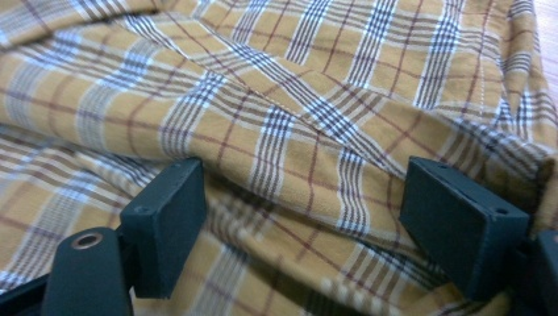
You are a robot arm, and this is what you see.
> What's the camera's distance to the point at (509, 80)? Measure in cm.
12.7 centimeters
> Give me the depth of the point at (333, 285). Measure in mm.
86 millimeters
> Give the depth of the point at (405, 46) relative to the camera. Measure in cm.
14.6 centimeters
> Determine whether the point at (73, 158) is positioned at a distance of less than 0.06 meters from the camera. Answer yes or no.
no
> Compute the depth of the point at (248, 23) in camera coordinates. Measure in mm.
161 millimeters
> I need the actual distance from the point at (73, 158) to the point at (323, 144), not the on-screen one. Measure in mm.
95 millimeters
